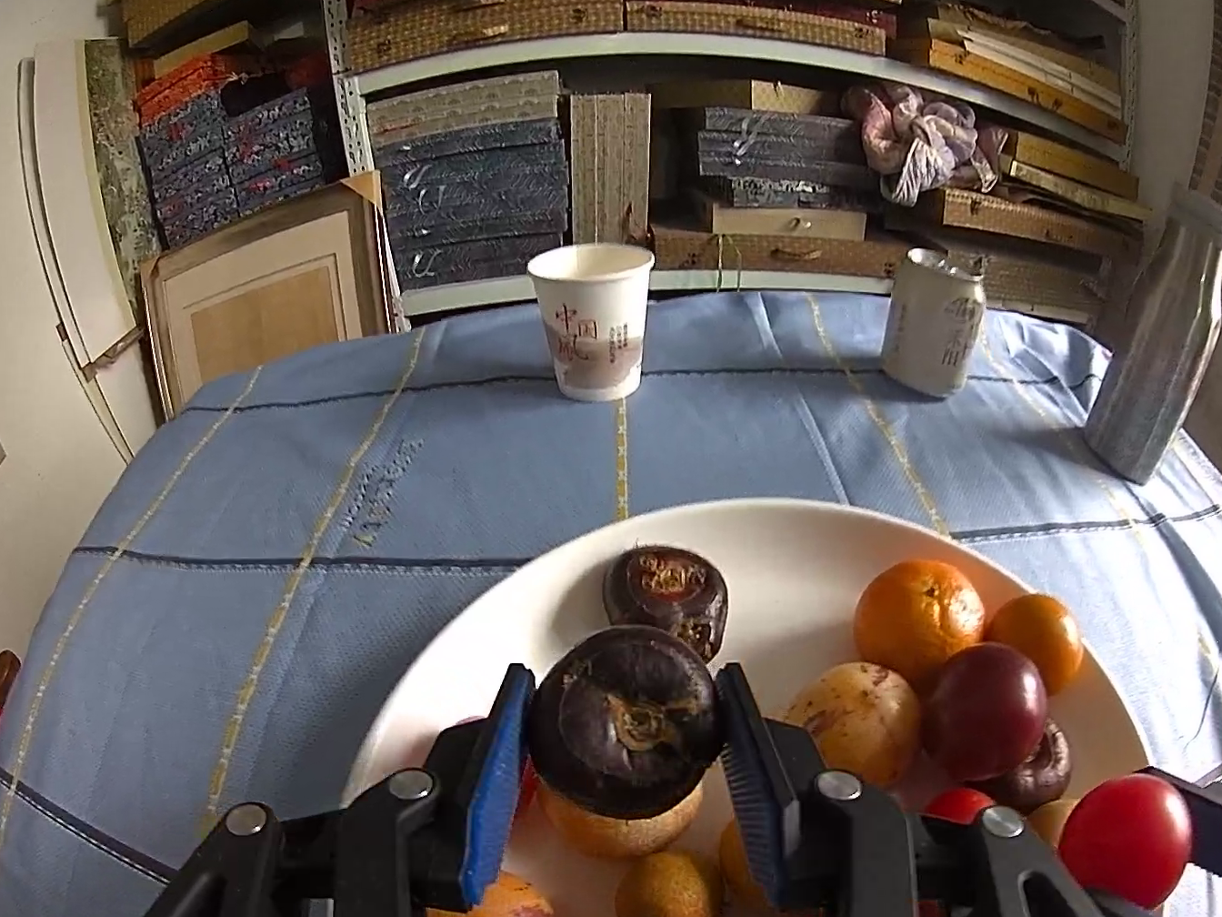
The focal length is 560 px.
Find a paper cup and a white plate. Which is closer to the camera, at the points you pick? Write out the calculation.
Paper cup: pixel (592, 326), depth ~ 29.3 cm
White plate: pixel (767, 517), depth ~ 20.6 cm
Compare the depths: 20.6 < 29.3
Closer to the camera: white plate
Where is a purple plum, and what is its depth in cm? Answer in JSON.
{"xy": [986, 712], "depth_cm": 11.9}
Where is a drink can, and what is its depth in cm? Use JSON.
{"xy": [936, 321], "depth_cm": 29.2}
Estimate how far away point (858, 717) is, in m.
0.136
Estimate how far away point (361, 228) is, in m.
0.880
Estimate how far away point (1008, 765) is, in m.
0.120
